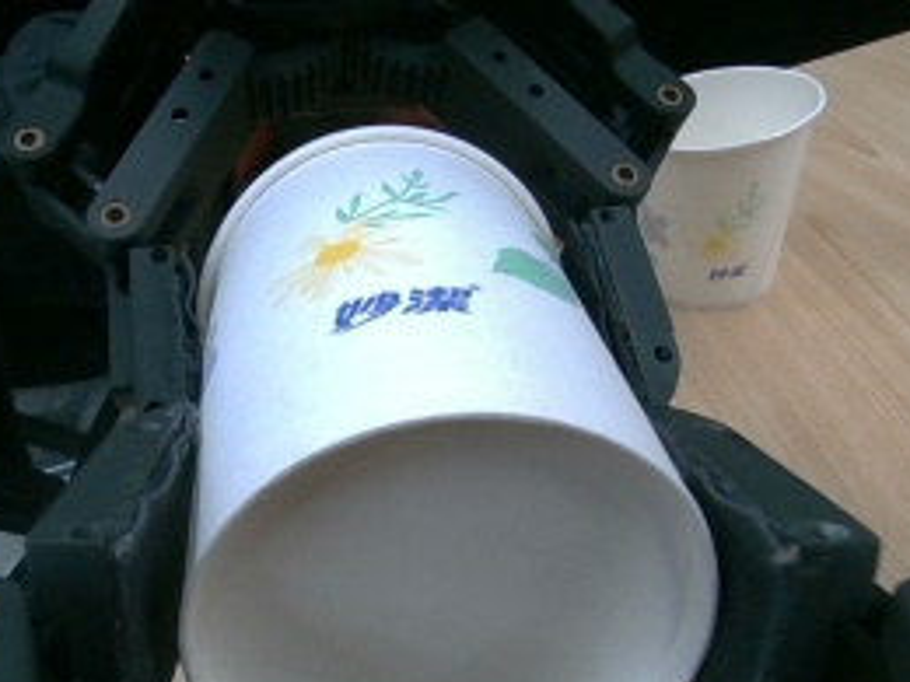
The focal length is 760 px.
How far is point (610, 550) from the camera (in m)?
0.07
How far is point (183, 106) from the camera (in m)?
0.14
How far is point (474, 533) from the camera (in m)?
0.07
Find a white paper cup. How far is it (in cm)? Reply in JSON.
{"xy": [715, 208], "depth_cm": 29.4}
